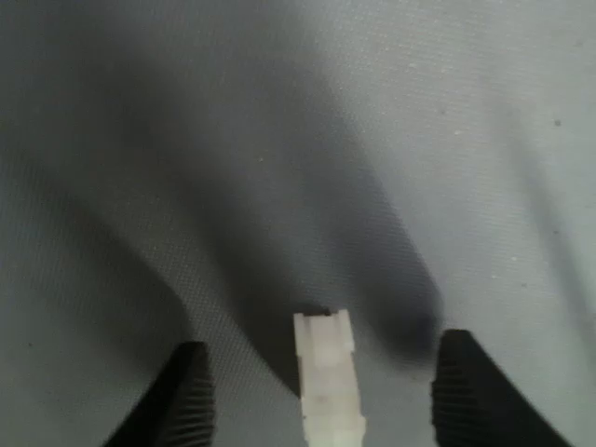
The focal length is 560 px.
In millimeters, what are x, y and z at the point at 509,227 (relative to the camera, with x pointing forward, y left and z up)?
(114, -42, -1)

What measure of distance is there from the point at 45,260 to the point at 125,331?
0.022 m

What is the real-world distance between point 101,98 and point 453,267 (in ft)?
0.250

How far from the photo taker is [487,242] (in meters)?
0.115

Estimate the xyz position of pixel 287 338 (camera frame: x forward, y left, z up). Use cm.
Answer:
(12.3, 0.2, -2.5)

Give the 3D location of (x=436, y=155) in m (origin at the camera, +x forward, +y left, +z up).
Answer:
(0.108, -0.026, 0.013)

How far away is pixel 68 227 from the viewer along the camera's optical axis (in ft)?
0.367

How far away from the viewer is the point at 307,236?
0.374 feet

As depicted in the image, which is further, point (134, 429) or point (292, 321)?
point (292, 321)

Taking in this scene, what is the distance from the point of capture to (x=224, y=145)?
106mm

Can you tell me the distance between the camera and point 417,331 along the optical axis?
0.404ft

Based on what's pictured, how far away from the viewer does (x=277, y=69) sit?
0.331ft

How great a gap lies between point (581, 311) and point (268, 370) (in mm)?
69

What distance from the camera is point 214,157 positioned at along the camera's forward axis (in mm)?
107

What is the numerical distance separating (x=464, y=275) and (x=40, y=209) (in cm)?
8.6

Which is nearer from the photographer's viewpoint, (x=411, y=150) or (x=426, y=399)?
(x=411, y=150)

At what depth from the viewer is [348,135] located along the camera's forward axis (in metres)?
0.106

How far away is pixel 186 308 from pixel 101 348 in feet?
0.070

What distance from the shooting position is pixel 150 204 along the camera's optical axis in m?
0.110

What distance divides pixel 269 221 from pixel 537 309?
0.061 metres
